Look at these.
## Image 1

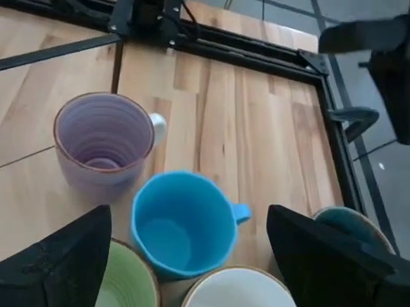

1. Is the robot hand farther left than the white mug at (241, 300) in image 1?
Yes.
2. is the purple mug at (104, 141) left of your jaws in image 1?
Yes.
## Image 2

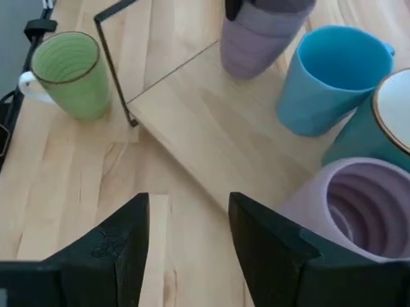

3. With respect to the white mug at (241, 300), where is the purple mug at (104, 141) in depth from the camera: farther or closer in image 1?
Farther.
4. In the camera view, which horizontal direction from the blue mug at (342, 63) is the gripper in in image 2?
Left.
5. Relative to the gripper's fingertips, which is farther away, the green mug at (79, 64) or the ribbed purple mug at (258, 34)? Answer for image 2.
The green mug.
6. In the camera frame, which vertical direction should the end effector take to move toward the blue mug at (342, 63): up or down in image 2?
Up.
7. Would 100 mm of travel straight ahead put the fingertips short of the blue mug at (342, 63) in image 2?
Yes.
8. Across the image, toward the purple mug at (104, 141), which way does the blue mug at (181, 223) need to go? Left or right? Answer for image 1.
Left.
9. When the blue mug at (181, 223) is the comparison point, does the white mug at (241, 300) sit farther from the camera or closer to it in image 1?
Closer.
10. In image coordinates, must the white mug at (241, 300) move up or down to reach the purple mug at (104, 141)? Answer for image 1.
Up.
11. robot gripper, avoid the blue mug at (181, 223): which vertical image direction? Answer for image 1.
Up.
